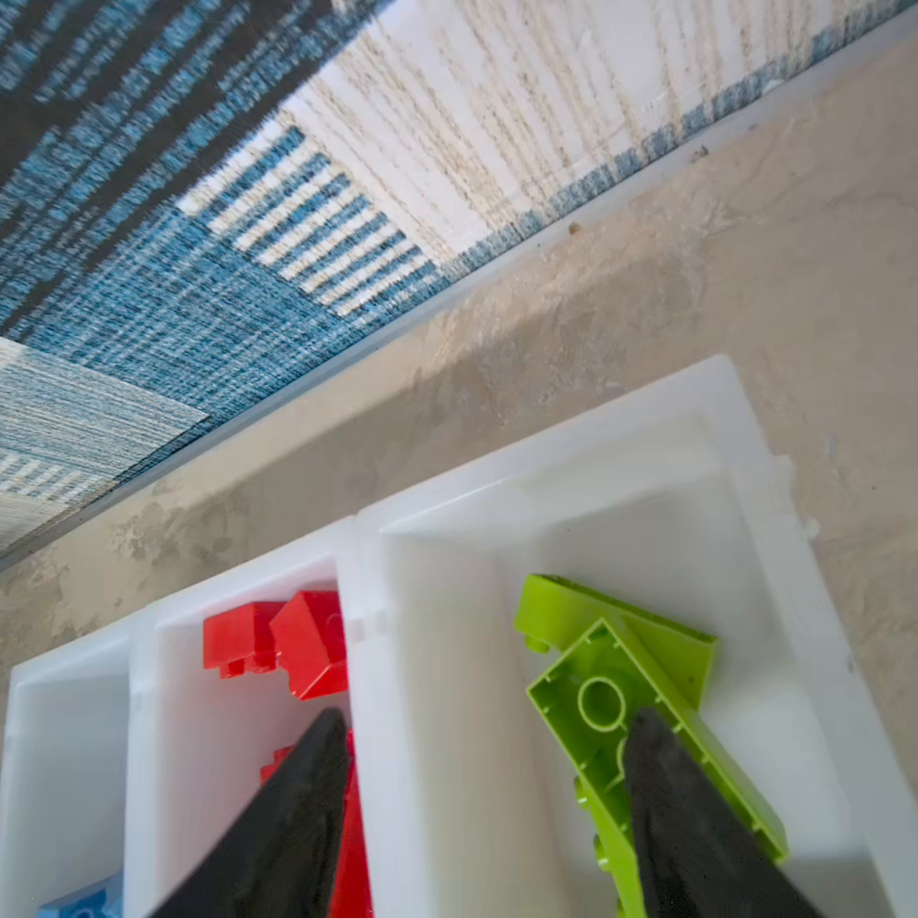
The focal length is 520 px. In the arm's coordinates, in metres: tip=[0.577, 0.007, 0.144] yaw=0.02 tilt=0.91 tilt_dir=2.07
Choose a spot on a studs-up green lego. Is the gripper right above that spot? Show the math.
Studs-up green lego: at (559, 610)
Spot straight below the gripper: (595, 705)
Gap right in the picture: about -0.016 m
Gap up in the picture: about 0.025 m
Picture right, in the arm's axes = (cos(yaw), sin(yaw)) = (cos(0.02), sin(0.02)) = (1.000, 0.020)
Picture up, in the arm's axes = (-sin(yaw), cos(yaw)) = (-0.020, 1.000)
Move = gap right * picture right + gap up * picture up = -0.016 * (1.000, 0.020) + 0.025 * (-0.020, 1.000) = (-0.017, 0.025) m
New position = tip + move = (0.577, 0.007) + (-0.017, 0.025) = (0.560, 0.032) m
Distance to move = sqrt((-0.017)^2 + 0.025^2) = 0.030 m
Lined up (within 0.02 m)? 0.030 >= 0.02, so no
